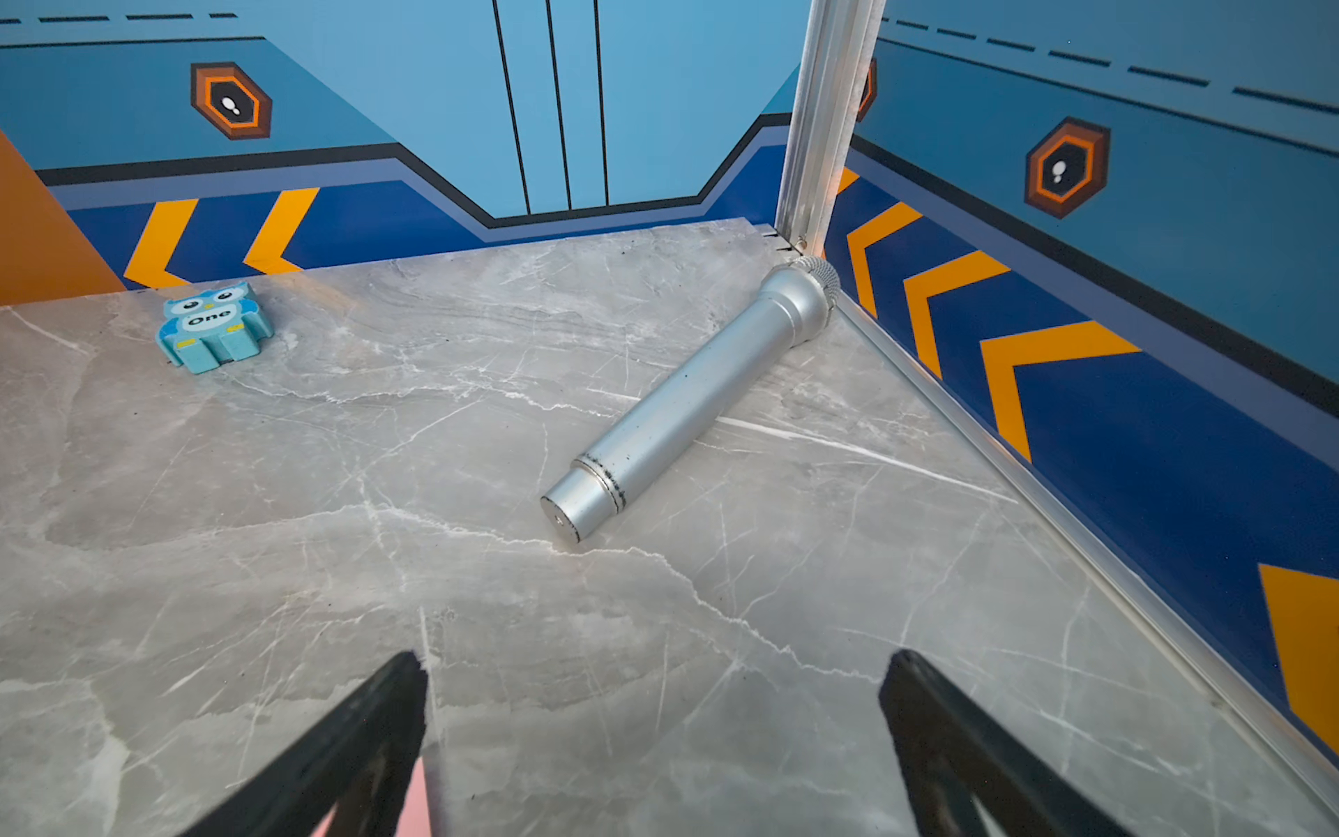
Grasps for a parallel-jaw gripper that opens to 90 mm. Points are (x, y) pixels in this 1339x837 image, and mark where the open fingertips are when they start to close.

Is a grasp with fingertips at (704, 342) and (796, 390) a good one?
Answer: Yes

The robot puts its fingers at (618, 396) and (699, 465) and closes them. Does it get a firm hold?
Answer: No

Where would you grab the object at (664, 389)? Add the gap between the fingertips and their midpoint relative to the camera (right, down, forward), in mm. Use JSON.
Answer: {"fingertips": [[667, 368], [783, 405]], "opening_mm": 73, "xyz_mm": [40, -13, 279]}

